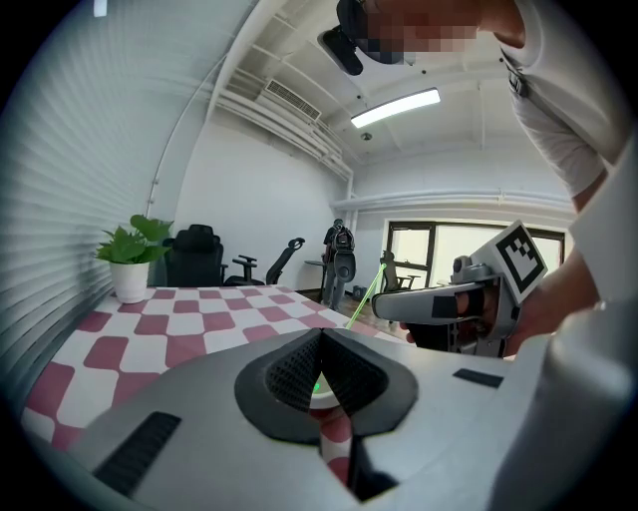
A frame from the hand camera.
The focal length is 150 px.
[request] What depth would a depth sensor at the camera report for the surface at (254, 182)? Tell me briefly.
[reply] Depth: 2.10 m.
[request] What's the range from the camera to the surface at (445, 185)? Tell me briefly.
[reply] Looks like 2.02 m.
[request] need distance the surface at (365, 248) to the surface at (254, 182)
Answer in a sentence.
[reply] It's about 2.50 m.
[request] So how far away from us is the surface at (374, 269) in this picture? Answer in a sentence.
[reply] That's 3.04 m.
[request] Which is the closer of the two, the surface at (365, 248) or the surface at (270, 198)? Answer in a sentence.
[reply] The surface at (270, 198) is nearer the lens.
